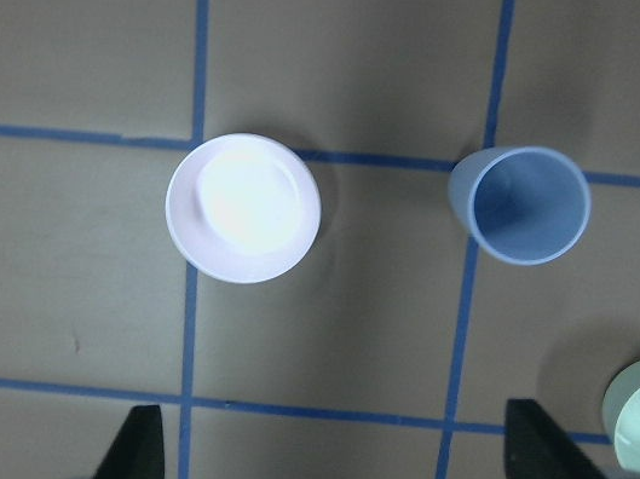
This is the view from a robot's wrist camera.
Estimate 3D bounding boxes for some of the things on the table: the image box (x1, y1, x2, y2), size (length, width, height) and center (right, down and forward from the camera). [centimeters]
1. blue cup: [449, 146, 592, 265], [8.8, 8.0, 8.4], [14.4, -3.4, 43.5] cm

